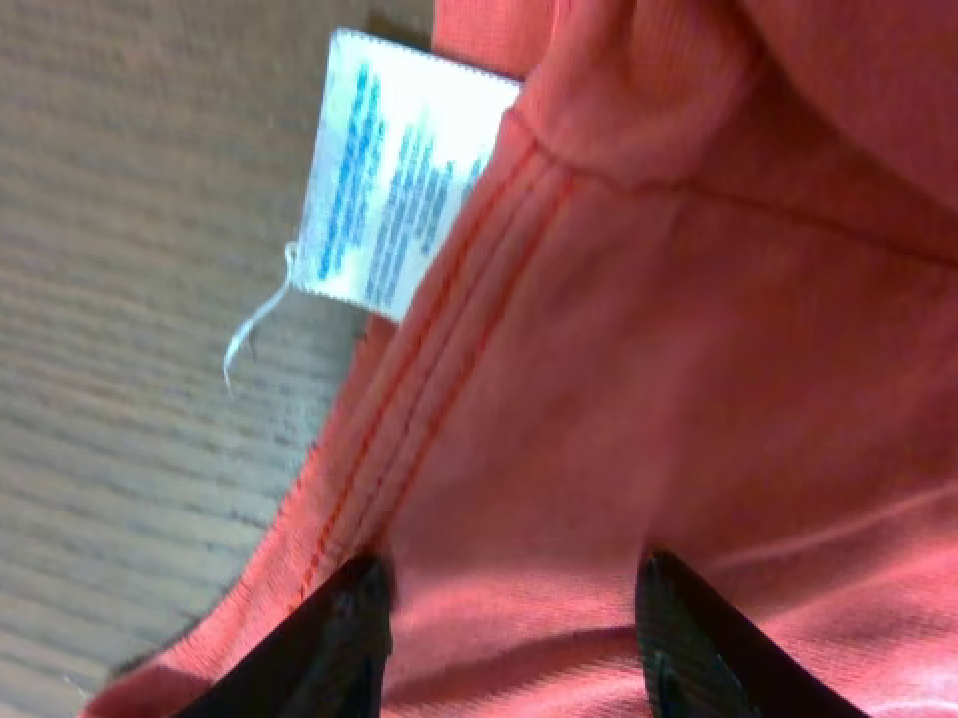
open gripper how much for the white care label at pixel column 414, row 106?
20 mm.

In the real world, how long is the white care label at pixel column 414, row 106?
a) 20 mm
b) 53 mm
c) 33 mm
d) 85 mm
c) 33 mm

